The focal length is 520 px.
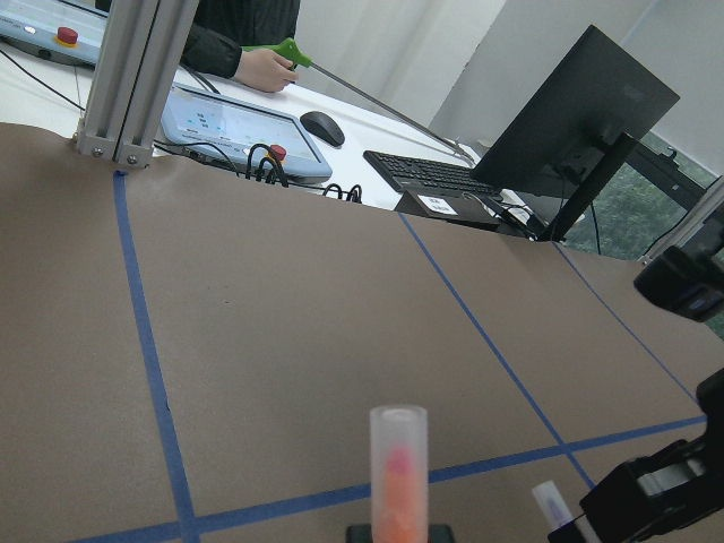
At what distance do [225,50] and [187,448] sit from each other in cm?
95.5

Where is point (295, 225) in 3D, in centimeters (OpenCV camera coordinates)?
(-7.7, -5.6, 61.3)

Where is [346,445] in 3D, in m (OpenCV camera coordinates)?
(-0.012, 0.133, 0.407)

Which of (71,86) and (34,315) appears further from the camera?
(71,86)

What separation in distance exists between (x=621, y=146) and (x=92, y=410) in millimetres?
1079

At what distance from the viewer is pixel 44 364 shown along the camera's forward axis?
0.33 meters

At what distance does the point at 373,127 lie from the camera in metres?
1.40

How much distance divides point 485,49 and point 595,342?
178.5 centimetres

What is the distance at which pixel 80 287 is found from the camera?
394mm

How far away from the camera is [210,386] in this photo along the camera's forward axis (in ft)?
1.27

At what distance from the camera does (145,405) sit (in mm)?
348

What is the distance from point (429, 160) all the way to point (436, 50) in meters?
1.19

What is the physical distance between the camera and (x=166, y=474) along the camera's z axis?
32.0 centimetres

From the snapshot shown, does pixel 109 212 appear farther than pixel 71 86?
No

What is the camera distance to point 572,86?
3.025 ft

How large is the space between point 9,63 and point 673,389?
1.11 metres

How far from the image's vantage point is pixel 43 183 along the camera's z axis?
0.46 metres

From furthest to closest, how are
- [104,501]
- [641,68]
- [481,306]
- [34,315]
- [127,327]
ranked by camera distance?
1. [641,68]
2. [481,306]
3. [127,327]
4. [34,315]
5. [104,501]

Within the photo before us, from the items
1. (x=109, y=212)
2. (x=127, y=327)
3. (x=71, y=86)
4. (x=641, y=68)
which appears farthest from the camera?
(x=641, y=68)

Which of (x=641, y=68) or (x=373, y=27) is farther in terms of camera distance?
(x=373, y=27)

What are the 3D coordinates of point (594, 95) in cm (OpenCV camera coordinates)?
(43.3, -33.2, 97.8)

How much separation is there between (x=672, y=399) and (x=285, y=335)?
621 millimetres

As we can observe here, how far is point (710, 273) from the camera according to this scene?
0.955 ft
